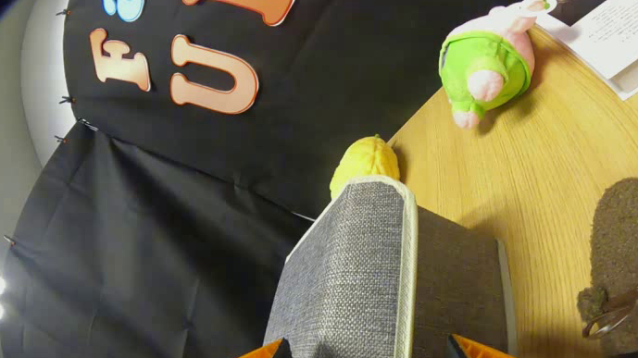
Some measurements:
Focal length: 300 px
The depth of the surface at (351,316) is 0.149 m.
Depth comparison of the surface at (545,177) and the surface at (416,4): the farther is the surface at (416,4).
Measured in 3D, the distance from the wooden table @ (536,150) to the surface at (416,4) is 0.448 m.
